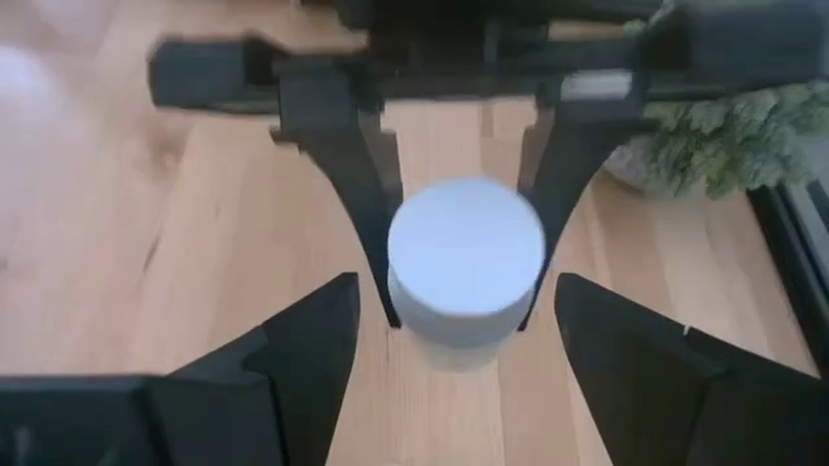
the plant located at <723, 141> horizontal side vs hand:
Right
